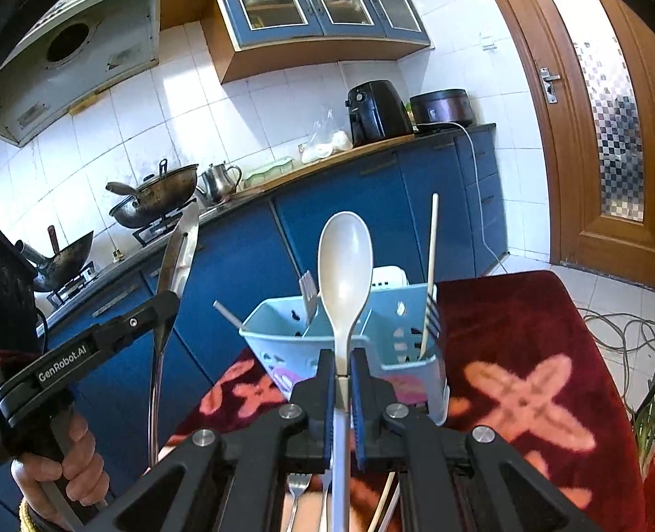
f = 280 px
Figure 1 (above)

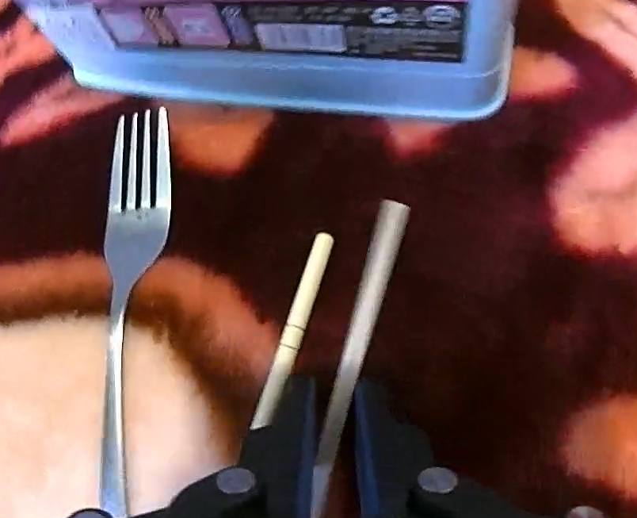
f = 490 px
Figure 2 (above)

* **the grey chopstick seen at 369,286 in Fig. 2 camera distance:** 126mm
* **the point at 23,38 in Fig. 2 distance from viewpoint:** 222mm
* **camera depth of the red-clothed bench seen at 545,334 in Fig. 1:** 274mm
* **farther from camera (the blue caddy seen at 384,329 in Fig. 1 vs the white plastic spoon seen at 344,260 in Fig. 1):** the blue caddy
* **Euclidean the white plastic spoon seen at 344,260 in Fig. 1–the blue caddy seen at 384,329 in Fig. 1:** 164mm
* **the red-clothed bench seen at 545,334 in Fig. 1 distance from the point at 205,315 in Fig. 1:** 718mm
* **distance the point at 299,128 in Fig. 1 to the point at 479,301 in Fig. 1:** 1147mm
